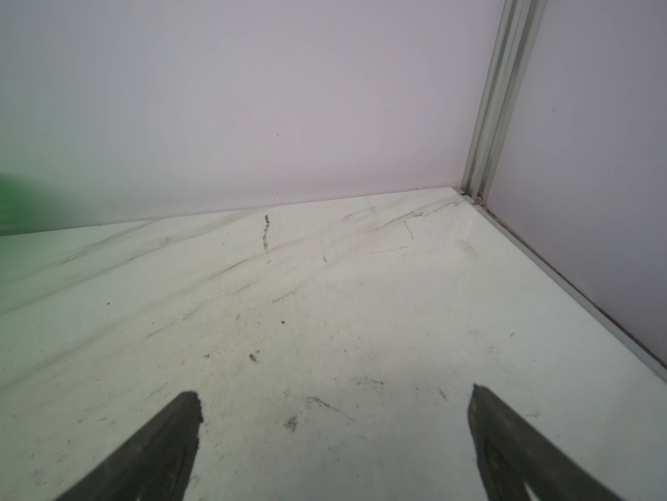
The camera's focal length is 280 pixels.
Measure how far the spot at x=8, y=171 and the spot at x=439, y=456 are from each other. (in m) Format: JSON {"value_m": 0.538}
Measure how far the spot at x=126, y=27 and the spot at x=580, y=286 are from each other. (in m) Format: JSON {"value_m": 0.561}
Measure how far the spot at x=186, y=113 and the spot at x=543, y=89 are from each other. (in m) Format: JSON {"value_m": 0.430}
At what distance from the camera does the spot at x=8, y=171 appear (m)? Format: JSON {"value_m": 0.340}
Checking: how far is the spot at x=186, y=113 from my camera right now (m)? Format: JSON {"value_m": 0.341}
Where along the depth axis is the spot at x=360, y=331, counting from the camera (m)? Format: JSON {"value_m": 0.234}
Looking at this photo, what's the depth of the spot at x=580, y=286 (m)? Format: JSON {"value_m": 0.320}
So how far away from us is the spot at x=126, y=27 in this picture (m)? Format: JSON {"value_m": 0.287}
